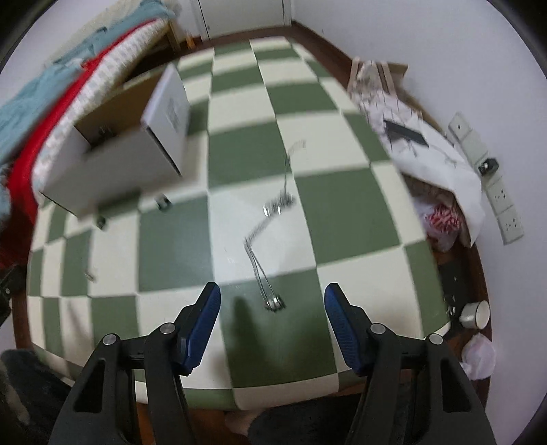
Tell me: the table @ [239, 154] or the small pendant @ [274, 304], which is nearer the camera?
Answer: the small pendant
Depth reading at pixel [294, 104]? A rough figure will do. Say it as you would aloud.
Answer: twenty-one centimetres
I want the one farther from the camera, pixel [380, 144] or pixel [133, 285].
Answer: pixel [380, 144]
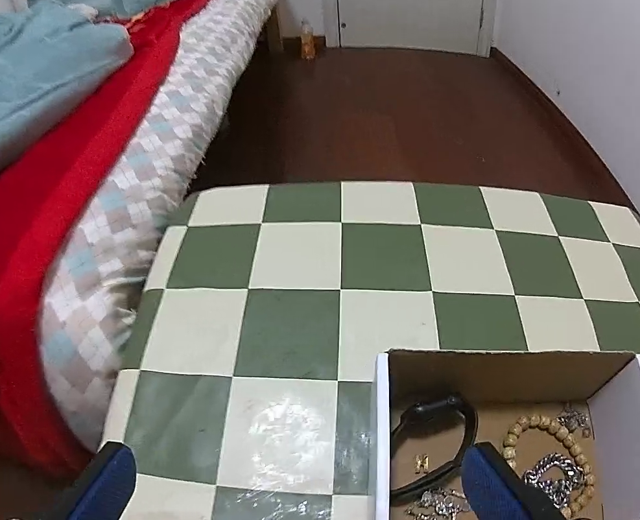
Tell me: pixel [176, 228] or the box @ [381, 472], which is nearer the camera?
Answer: the box @ [381, 472]
Depth reading at pixel [604, 486]? A rough figure will do. Say it as you would aloud.
Answer: nineteen centimetres
I want the one farther from the camera, pixel [290, 45] or pixel [278, 210].
Answer: pixel [290, 45]
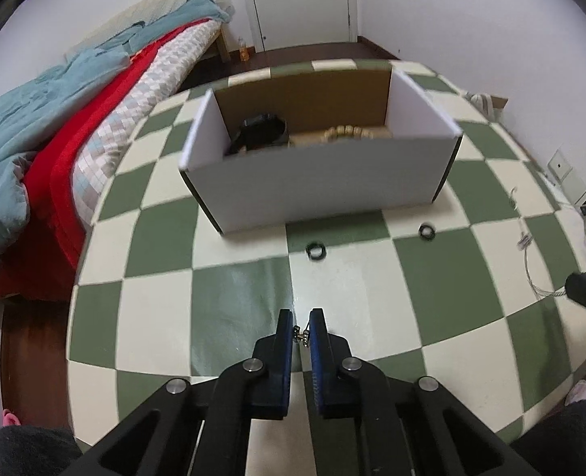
Tell me: pixel [242, 289] or pixel [266, 39], which is nearer the camera?
Answer: pixel [242, 289]
Depth reading at the white box @ [321, 178]? A rough figure will do. Say it as you would aloud.
Answer: fifteen centimetres
I want the one farther from the camera, pixel [309, 112] or pixel [264, 311].
Answer: pixel [309, 112]
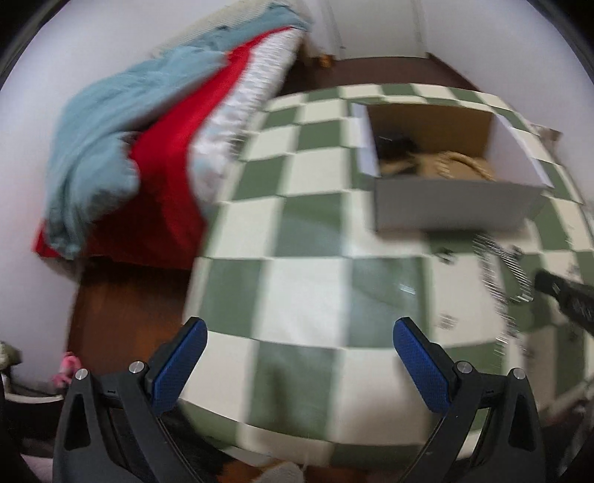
Tell me: pixel [180, 357] or pixel [281, 275], which is nearer the camera?
Answer: pixel [180, 357]
Depth reading at pixel [166, 130]? A rough figure will do. Say it as you would aloud.
Answer: thirty-nine centimetres
I want the one farther from the camera, pixel [297, 195] or pixel [143, 337].
Answer: pixel [143, 337]
